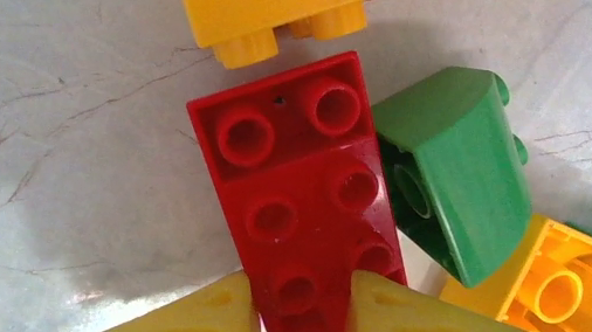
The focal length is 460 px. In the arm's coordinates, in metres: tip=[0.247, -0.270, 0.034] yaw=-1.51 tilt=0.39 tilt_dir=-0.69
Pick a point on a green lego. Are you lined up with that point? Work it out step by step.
Green lego: pixel (458, 173)
Where the gripper would land: (302, 301)
Offset right in the image ~ 0.026 m
Offset up in the image ~ 0.027 m
Image right, in the arm's axes = (cos(yaw), sin(yaw)) = (cos(-1.51), sin(-1.51)) = (0.061, -0.998)
Image up, in the arm's axes = (-sin(yaw), cos(yaw)) = (0.998, 0.061)
Move = offset right * image right + offset up * image up = 0.026 * (0.061, -0.998) + 0.027 * (0.998, 0.061) = (0.029, -0.024) m
Target = tip + move = (0.247, -0.270) + (0.029, -0.024) = (0.276, -0.294) m
Length of the move = sqrt(0.029**2 + (-0.024)**2) = 0.038 m
Lined up (within 0.02 m)? 0.038 >= 0.02, so no
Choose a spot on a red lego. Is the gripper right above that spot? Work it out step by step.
Red lego: pixel (288, 173)
Where the gripper would land: (302, 301)
Offset right in the image ~ -0.004 m
Offset up in the image ~ 0.028 m
Image right, in the arm's axes = (cos(yaw), sin(yaw)) = (cos(-1.51), sin(-1.51)) = (0.061, -0.998)
Image up, in the arm's axes = (-sin(yaw), cos(yaw)) = (0.998, 0.061)
Move = offset right * image right + offset up * image up = -0.004 * (0.061, -0.998) + 0.028 * (0.998, 0.061) = (0.028, 0.006) m
Target = tip + move = (0.247, -0.270) + (0.028, 0.006) = (0.275, -0.264) m
Length of the move = sqrt(0.028**2 + 0.006**2) = 0.029 m
Lined up (within 0.02 m)? 0.029 >= 0.02, so no
